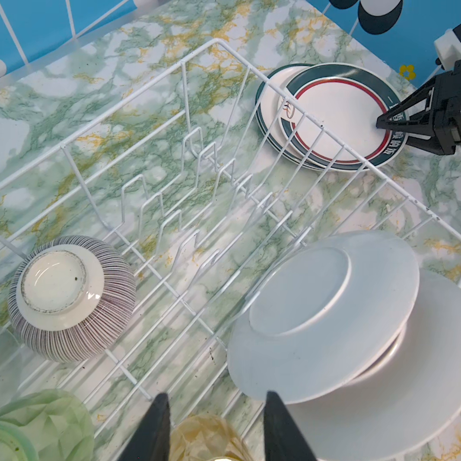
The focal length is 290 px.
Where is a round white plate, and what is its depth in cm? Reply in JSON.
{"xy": [325, 317], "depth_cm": 20.5}
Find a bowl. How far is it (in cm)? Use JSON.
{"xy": [72, 297], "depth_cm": 23.4}
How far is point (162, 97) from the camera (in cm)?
42.2
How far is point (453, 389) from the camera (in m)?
0.172
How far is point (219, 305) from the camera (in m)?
0.333
